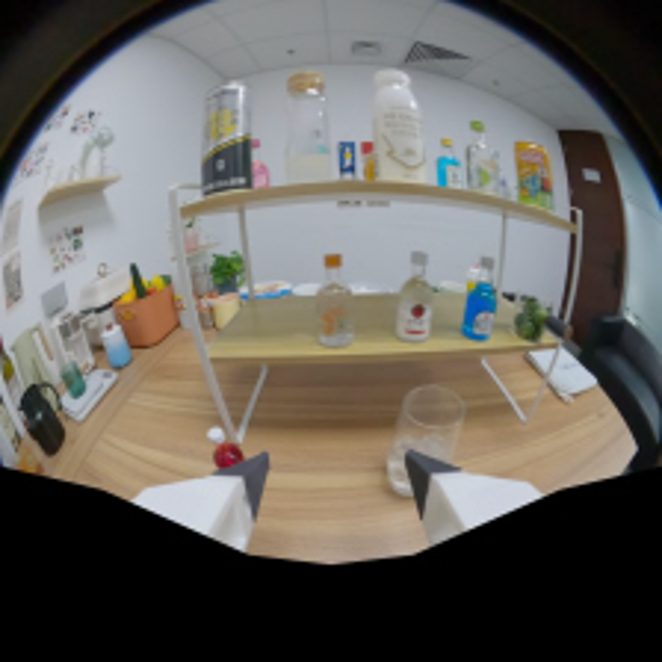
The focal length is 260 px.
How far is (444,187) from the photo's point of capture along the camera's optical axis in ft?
0.617

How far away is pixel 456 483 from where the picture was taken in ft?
0.254

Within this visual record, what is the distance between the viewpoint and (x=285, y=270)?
2.051 meters

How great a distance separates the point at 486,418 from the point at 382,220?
5.982 feet

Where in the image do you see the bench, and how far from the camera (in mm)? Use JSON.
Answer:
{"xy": [311, 430], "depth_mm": 374}

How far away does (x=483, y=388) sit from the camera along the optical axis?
426mm

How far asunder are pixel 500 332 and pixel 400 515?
265 millimetres

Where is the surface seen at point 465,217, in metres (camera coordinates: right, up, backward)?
(1.131, 0.976, -1.805)

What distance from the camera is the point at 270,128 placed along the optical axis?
1521 millimetres

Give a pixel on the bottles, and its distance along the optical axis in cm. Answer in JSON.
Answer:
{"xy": [335, 299], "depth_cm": 25.5}

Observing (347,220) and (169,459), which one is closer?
(169,459)

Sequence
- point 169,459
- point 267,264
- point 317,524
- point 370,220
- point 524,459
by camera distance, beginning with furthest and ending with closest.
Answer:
point 267,264
point 370,220
point 169,459
point 524,459
point 317,524

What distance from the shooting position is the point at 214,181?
198mm

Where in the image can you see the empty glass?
(424,438)

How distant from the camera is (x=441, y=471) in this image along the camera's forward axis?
0.092 m

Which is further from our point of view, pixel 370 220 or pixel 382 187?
pixel 370 220

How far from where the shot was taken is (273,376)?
503mm

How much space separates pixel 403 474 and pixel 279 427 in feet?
0.705

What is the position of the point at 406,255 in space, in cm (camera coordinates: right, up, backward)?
(61.2, 63.0, -198.1)

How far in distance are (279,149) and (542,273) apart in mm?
2773
